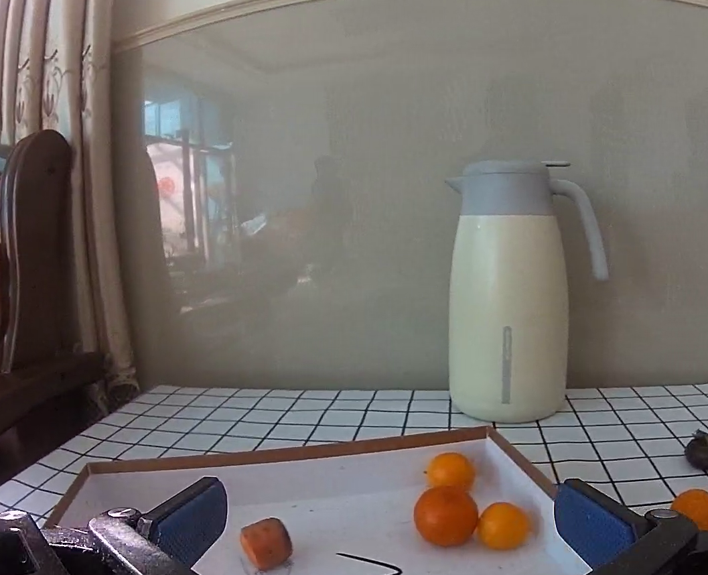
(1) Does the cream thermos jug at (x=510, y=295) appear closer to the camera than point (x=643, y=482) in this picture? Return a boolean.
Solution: False
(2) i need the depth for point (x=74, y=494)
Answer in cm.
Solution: About 30.8 centimeters.
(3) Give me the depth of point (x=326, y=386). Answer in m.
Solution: 0.687 meters or so.
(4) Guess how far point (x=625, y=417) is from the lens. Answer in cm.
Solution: 47.9 centimeters, roughly.
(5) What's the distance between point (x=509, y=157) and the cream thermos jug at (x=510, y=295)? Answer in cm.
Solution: Around 21.6 centimeters, point to point.
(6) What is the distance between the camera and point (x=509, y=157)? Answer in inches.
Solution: 23.8 inches.
